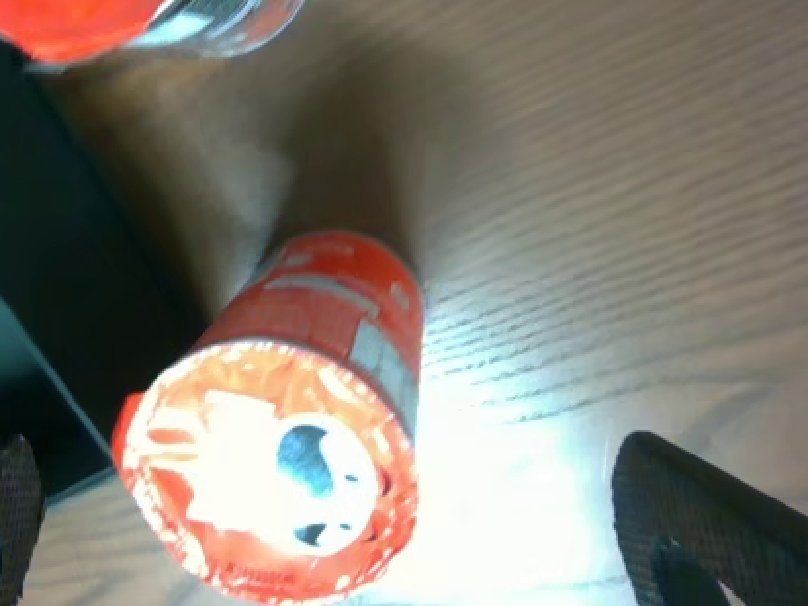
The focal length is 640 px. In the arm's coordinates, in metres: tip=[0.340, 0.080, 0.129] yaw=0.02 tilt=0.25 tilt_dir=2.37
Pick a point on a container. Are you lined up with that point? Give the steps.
Container: at (265, 438)
Where the gripper would land: (359, 340)
Gap right in the picture ≈ -0.020 m
Gap up in the picture ≈ -0.021 m
Picture right, in the arm's axes = (cos(yaw), sin(yaw)) = (cos(0.02), sin(0.02)) = (1.000, 0.020)
Picture up, in the arm's axes = (-sin(yaw), cos(yaw)) = (-0.020, 1.000)
Move = gap right × picture right + gap up × picture up = -0.020 × (1.000, 0.020) + (-0.021) × (-0.020, 1.000) = (-0.020, -0.021) m
New position = tip + move = (0.340, 0.080) + (-0.020, -0.021) = (0.320, 0.059) m
Length of the move = √((-0.020)² + (-0.021)²) = 0.029 m
Lined up (within 0.02 m)? 0.029 ≥ 0.02, so no
